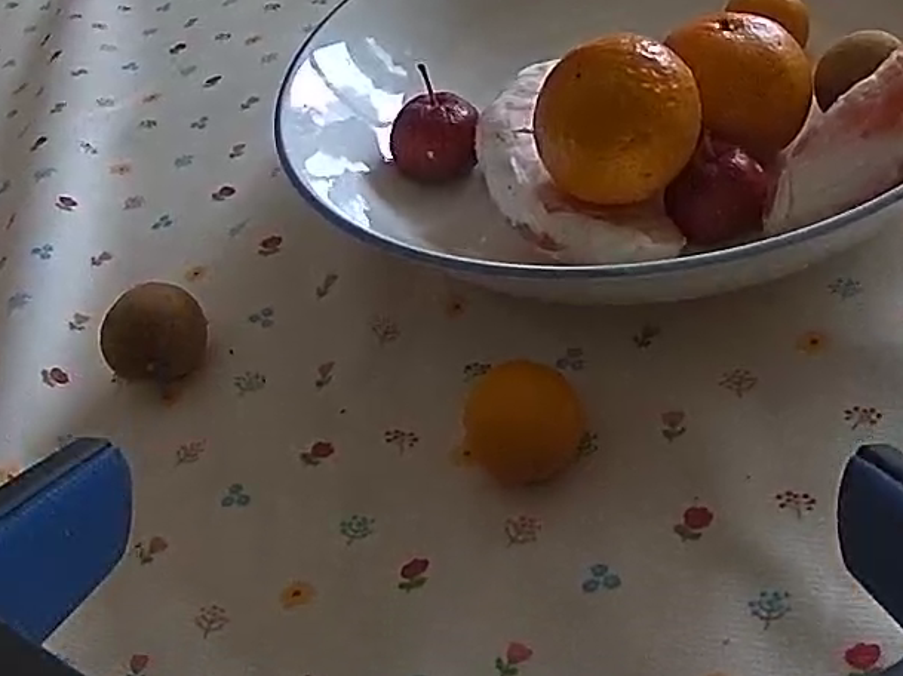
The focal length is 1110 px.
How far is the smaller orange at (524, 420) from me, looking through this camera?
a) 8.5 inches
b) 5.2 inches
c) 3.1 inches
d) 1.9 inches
a)

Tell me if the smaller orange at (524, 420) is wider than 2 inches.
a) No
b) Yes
a)

